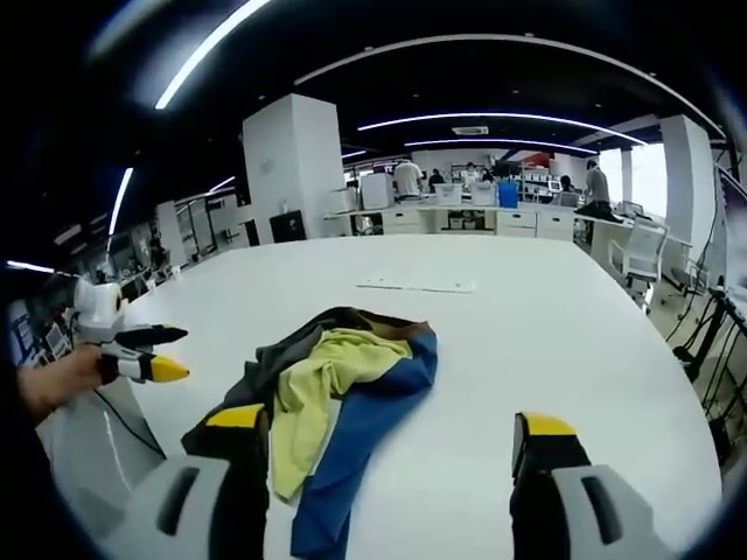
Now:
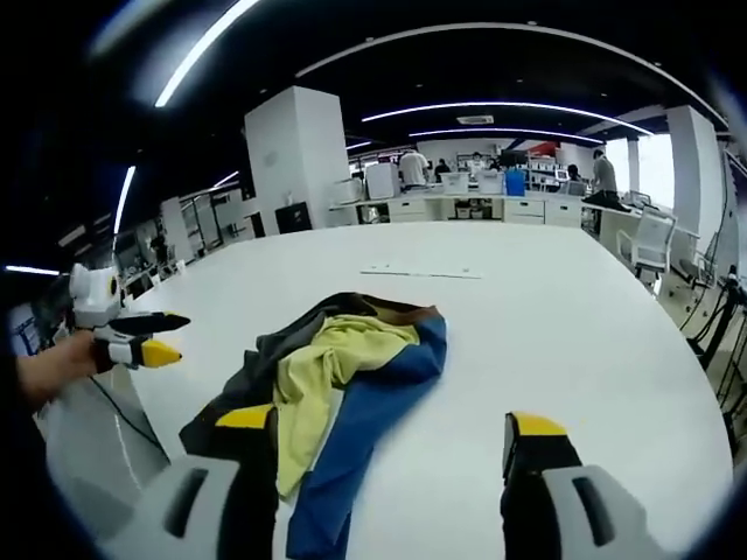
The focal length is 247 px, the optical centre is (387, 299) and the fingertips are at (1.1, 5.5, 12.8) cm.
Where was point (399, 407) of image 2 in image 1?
[393, 417]
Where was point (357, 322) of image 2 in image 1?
[353, 336]
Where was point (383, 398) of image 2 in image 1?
[379, 408]
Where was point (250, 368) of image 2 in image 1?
[251, 378]
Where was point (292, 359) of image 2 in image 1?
[292, 372]
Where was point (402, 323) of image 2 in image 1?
[396, 338]
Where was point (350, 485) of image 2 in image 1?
[348, 489]
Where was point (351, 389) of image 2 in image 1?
[349, 399]
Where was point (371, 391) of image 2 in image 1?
[368, 402]
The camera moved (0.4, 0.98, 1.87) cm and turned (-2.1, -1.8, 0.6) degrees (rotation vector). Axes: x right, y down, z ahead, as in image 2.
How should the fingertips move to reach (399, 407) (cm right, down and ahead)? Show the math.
In image 1: (393, 417)
Lens distortion: small
With the camera's turn undone = (393, 417) rotated by (2.1, 1.8, -0.6) degrees = (402, 406)
Disparity in x = 402 - 399 = 3 px, too small to triangulate
Estimated depth: about 23.6 cm
Right of the camera: about 1.2 cm
Down from the camera: about 11.1 cm
Offset = (right, down, depth) - fingertips = (1.2, 11.1, 23.6) - (1.1, 5.5, 12.8) = (0.1, 5.6, 10.8) cm
Would closing now pinch that exact spot? no
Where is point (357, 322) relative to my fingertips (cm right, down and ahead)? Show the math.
In image 1: (353, 336)
Lens distortion: small
With the camera's turn undone = (353, 336) rotated by (2.1, 1.8, -0.6) degrees = (361, 327)
Disparity in y = 327 - 322 = 5 px, too small to triangulate
Estimated depth: about 38.0 cm
Right of the camera = (x - centre x) * depth / focal length = (357 - 387) * 38.0 / 247 = -4.6 cm
Down from the camera = (y - centre y) * depth / focal length = (322 - 299) * 38.0 / 247 = 3.5 cm
Offset = (right, down, depth) - fingertips = (-4.6, 3.5, 38.0) - (1.1, 5.5, 12.8) = (-5.7, -2.0, 25.2) cm
Would closing now pinch that exact spot? no
